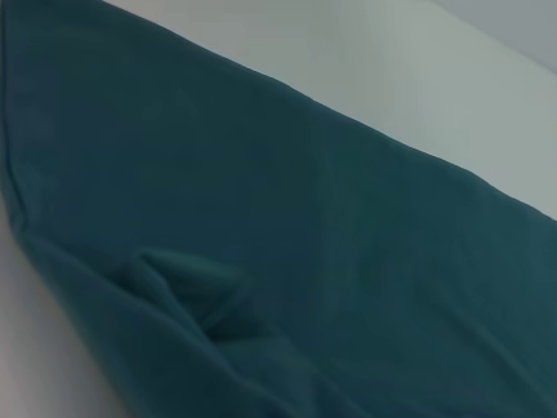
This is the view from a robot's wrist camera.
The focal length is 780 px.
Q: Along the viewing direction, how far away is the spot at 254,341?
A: 32.9 centimeters.
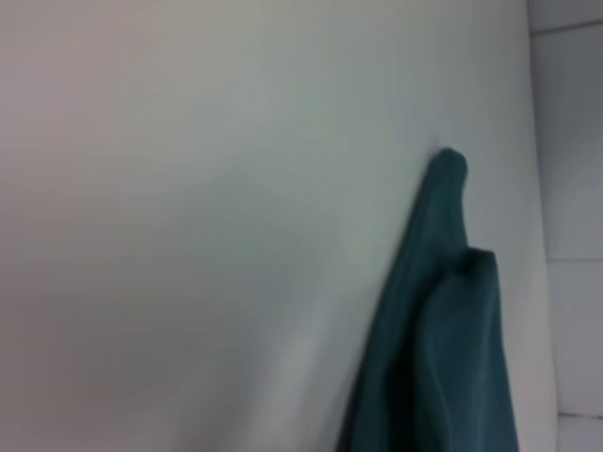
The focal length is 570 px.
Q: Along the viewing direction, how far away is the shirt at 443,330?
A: 24.9 centimeters.
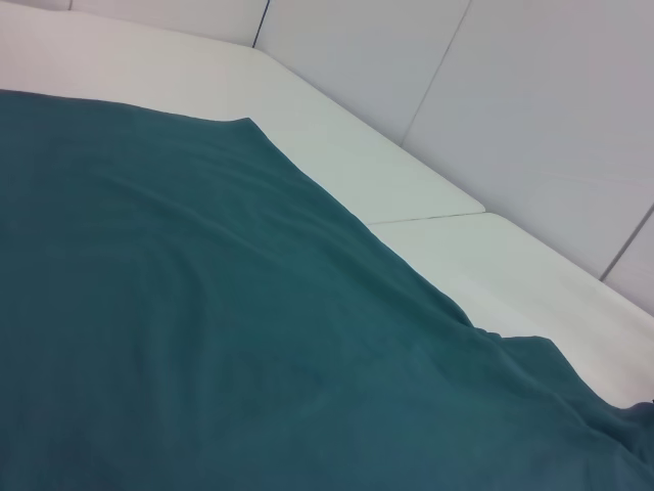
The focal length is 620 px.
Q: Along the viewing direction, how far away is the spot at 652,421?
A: 52.9 centimeters.
